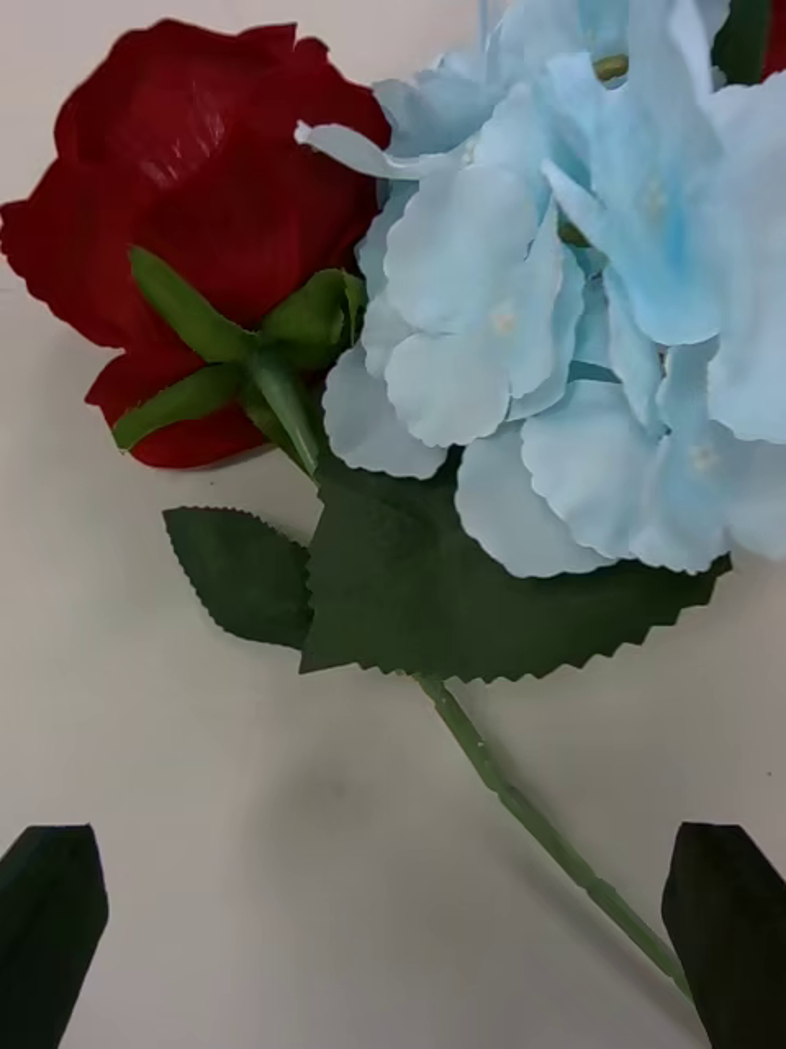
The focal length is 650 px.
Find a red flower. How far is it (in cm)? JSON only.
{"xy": [198, 212], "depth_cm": 12.5}
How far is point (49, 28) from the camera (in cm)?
19.5
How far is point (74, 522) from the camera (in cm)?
17.1
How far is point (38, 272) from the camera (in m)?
0.140
